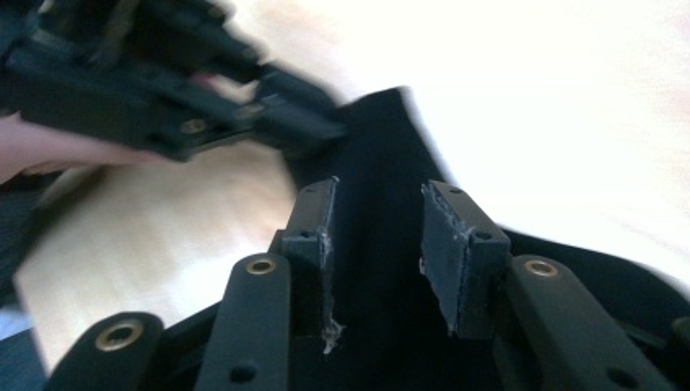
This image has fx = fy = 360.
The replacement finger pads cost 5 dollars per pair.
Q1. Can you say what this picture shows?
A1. It shows black gripper jaws over dark fabric on a pale wooden surface, with another black gripper-like device and part of someone's hand at the left.

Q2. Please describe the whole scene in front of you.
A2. My black gripper jaws, with worn pads and brass-coloured fittings, are in the foreground over a dark piece of fabric. The fabric lies on a light wooden surface that is very bright towards the right. At the upper left, a blurry black gripper-like device reaches towards the fabric, with part of a person's hand beside it.

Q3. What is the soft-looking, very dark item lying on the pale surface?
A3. It looks like a piece of black fabric, possibly a garment.

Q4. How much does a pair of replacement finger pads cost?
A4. 5 dollars

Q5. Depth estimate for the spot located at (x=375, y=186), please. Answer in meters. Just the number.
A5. 0.171

